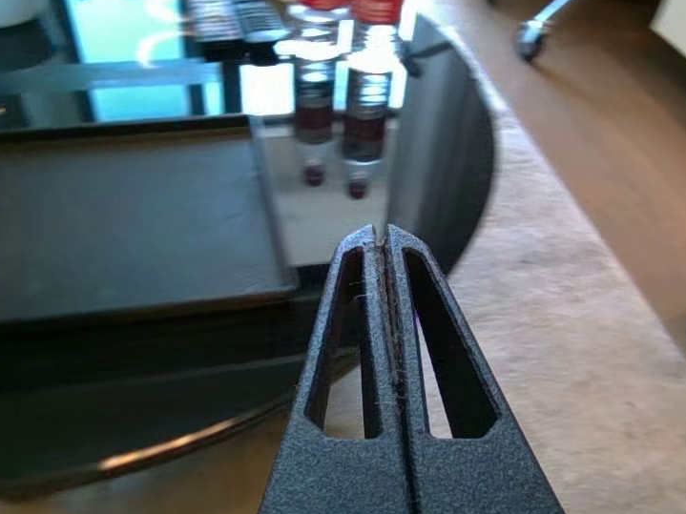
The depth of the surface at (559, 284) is 114.9 cm.
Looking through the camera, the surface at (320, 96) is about 70.8 cm away.
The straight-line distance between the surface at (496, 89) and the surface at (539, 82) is 13.1 cm.
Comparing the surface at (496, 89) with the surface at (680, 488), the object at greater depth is the surface at (496, 89).
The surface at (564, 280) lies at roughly 115.8 cm from the camera.
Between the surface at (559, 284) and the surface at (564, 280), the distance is 1.6 cm.
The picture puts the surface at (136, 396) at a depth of 41.4 cm.
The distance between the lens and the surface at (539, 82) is 167.5 cm.
